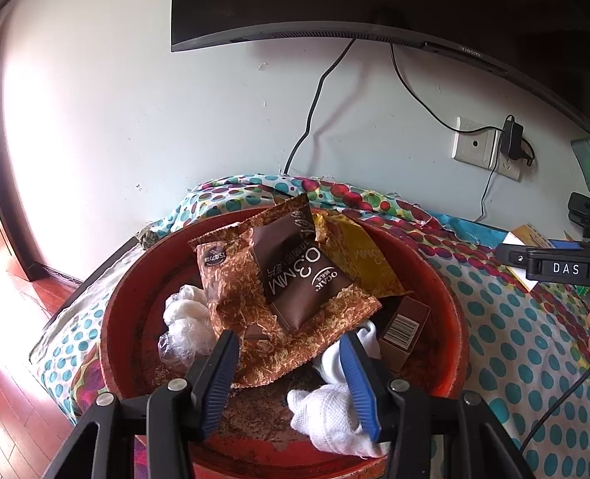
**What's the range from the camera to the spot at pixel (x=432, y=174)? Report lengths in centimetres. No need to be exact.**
I'd estimate 43 centimetres.

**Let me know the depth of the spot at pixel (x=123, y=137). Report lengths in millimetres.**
About 528 millimetres from the camera.

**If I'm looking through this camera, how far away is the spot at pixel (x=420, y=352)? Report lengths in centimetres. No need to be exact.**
19 centimetres or so.

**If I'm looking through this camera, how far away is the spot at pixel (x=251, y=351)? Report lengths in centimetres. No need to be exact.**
Approximately 16 centimetres.

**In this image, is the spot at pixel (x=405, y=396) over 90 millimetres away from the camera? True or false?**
false

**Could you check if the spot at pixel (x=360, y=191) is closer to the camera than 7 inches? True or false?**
false

